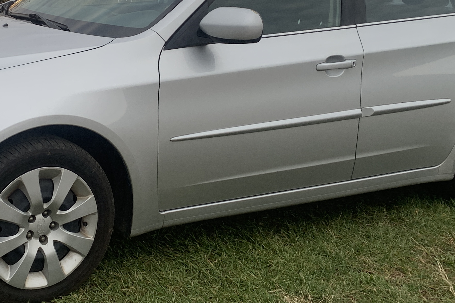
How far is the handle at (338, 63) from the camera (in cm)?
335.1
